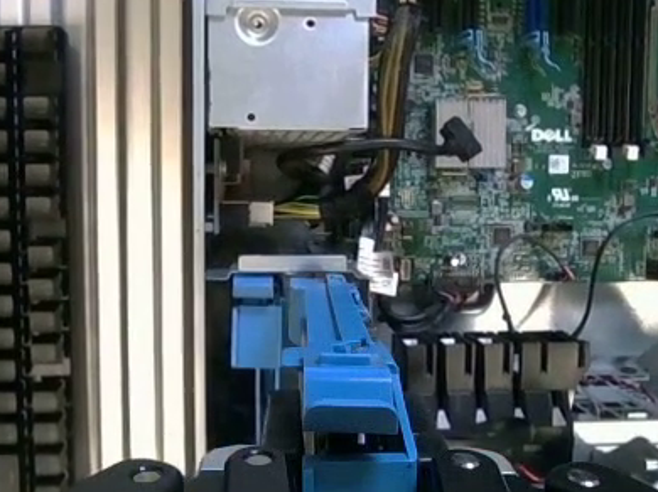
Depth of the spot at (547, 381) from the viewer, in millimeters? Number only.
358
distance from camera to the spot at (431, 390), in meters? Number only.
0.352
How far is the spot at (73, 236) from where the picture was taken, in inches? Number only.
16.0
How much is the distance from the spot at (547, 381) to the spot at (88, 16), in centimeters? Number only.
34.5
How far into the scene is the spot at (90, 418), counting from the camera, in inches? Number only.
16.7
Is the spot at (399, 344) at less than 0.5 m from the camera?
yep
